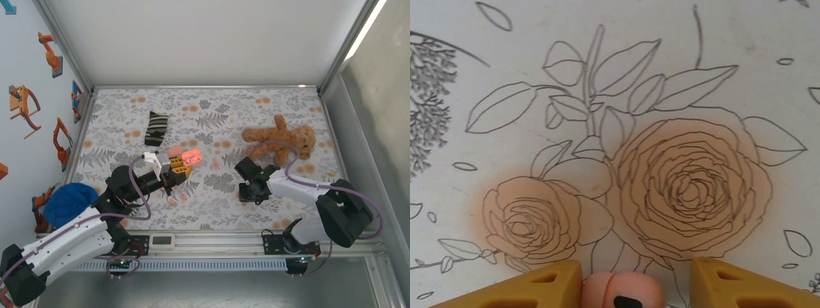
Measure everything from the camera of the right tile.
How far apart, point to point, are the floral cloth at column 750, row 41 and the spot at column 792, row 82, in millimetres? 13 millimetres.
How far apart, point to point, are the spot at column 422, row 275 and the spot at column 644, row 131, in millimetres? 77 millimetres.
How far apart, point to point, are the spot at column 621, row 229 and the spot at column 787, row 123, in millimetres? 47 millimetres.
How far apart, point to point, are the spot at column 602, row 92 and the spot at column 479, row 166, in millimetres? 37 millimetres.
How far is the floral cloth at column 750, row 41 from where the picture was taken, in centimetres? 7.2 centimetres.
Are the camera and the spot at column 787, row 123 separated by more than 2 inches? Yes.
